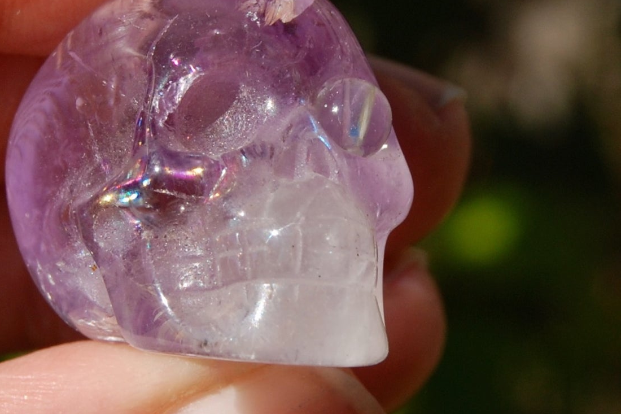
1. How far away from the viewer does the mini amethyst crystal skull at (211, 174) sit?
Roughly 4.0 in from the viewpoint.
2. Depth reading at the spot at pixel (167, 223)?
Approximately 4.0 in.
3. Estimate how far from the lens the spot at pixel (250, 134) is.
The depth is 4.0 in.
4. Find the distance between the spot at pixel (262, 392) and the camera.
Around 4.2 in.
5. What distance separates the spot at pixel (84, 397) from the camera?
It's roughly 4.2 in from the lens.
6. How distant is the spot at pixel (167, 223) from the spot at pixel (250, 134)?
About 0.3 in, straight-line.
